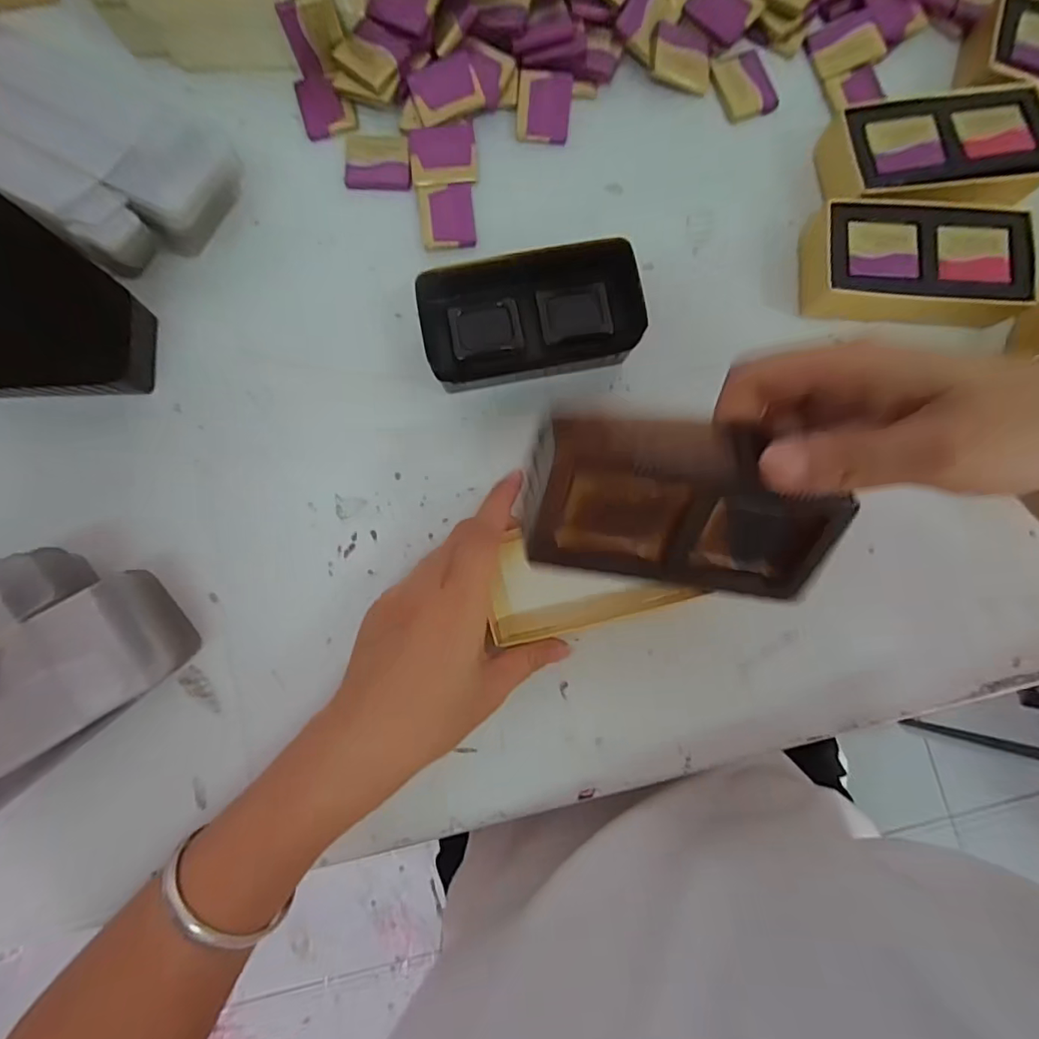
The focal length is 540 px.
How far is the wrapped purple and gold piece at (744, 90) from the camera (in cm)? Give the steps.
Edges: (731, 53), (755, 117)
True size ≈ 4.2 cm
Apparent size = √((755 - 731)² + (117 - 53)²) = 68 px
Depth = focal length × true size / apparent size = 540 × 4.2 / 68 = 33.4 cm
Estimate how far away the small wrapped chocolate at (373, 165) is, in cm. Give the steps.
Edges: (345, 162), (409, 162)
True size ≈ 3.9 cm
Apparent size = 409 - 345 = 64 px
Depth = focal length × true size / apparent size = 540 × 3.9 / 64 = 32.9 cm
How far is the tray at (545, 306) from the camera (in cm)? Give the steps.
Edges: (420, 332), (643, 293)
True size ≈ 12.6 cm
Apparent size = √((643 - 420)² + (332 - 293)²) = 226 px
Depth = focal length × true size / apparent size = 540 × 12.6 / 226 = 30.1 cm
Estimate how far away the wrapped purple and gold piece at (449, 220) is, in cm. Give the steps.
Edges: (446, 184), (446, 249)
True size ≈ 3.9 cm
Apparent size = 249 - 184 = 65 px
Depth = focal length × true size / apparent size = 540 × 3.9 / 65 = 32.4 cm
